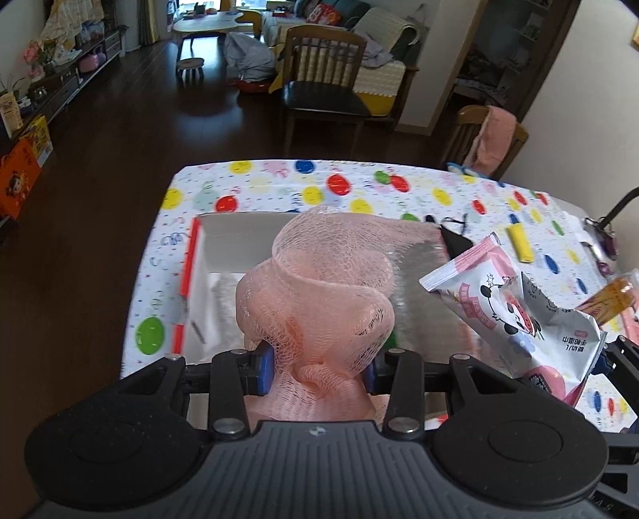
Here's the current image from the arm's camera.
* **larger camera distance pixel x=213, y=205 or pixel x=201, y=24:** pixel x=201, y=24
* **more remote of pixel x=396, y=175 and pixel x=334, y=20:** pixel x=334, y=20
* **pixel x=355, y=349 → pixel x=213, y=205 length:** 39 cm
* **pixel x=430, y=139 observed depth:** 206 cm
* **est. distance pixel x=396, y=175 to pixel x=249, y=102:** 191 cm
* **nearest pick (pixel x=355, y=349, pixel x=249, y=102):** pixel x=355, y=349
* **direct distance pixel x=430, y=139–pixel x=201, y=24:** 246 cm
